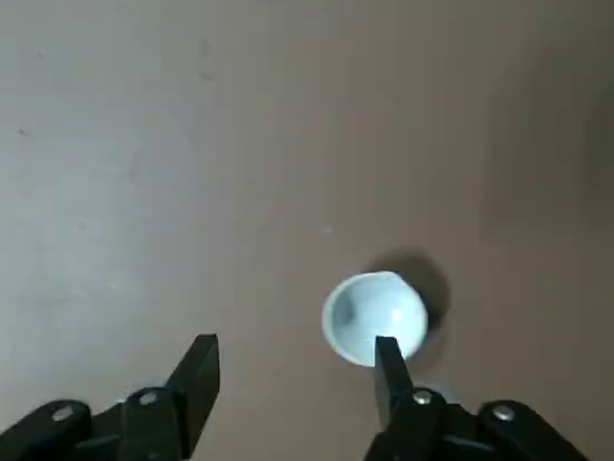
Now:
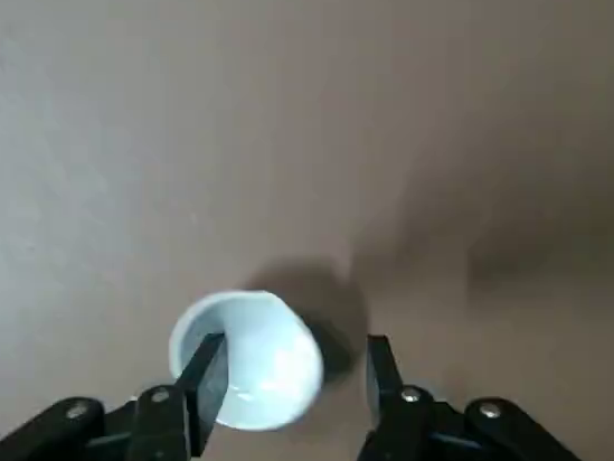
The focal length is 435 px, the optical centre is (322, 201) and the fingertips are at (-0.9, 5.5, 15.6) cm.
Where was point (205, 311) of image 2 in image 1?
[342, 292]
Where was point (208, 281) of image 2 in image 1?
[339, 271]
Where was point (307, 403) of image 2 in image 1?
[418, 343]
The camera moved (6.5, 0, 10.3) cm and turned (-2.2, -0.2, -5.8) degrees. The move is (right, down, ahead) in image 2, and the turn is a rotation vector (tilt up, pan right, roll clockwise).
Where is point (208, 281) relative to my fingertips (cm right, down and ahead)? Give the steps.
Same point in image 1: (339, 271)
Lens distortion: small
With the camera's turn undone = (339, 271) rotated by (2.2, 0.2, 5.8) degrees = (334, 255)
Disparity in x = 334 − 208 = 126 px
Pixels from centre = 334 − 322 = 12 px
Depth = (focal length × move right − pixels from centre × move ahead) / disparity = (435 × 6.5 − 12 × 10.3) / 126 = (2827.5 − 123.6) / 126 = 2703.9 / 126 = 21.5 cm
Right of the camera = (x − centre x) × depth / focal length = (208 − 322) × 21.5 / 435 = -5.6 cm
Down from the camera = (y − centre y) × depth / focal length = (281 − 201) × 21.5 / 435 = 4.0 cm
From the fingertips = (right, down, depth) − fingertips = (-5.6, 4.0, 21.5) − (-0.9, 5.5, 15.6) = (-4.7, -1.5, 5.9) cm
Is that point where the fingertips would close? no
